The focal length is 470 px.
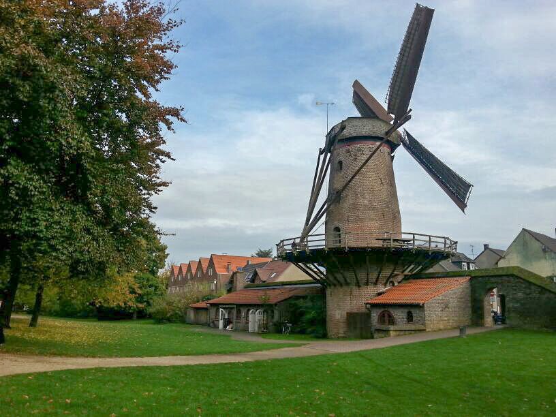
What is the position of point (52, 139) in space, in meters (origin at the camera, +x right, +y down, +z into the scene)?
(-6.05, -1.86, 12.56)

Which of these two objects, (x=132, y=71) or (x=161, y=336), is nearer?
(x=132, y=71)

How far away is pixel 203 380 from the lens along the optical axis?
1211 cm

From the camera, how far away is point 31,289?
27.3 meters

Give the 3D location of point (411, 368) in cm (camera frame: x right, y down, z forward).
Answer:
(406, 488, 1427)

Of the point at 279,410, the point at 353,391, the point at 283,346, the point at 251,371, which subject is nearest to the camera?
the point at 279,410

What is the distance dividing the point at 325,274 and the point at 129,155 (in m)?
15.0

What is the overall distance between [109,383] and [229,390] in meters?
2.80

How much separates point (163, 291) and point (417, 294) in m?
36.7

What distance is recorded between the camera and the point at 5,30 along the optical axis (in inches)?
457

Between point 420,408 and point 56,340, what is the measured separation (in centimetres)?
1764

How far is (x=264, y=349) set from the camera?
67.4 feet

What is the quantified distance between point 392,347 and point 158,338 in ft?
44.2

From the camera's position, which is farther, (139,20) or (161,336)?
(161,336)

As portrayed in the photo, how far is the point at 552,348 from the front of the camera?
55.2 feet

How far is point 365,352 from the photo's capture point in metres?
17.9

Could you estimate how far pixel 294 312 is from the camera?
107ft

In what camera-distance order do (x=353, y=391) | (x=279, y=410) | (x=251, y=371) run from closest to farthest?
1. (x=279, y=410)
2. (x=353, y=391)
3. (x=251, y=371)

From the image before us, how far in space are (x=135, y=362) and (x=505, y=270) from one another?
61.5 feet

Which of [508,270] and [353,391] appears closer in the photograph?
[353,391]

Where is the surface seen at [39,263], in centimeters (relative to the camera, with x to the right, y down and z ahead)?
(-754, 173, 1477)

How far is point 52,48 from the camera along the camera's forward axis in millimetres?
13281

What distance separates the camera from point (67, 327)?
33.2m
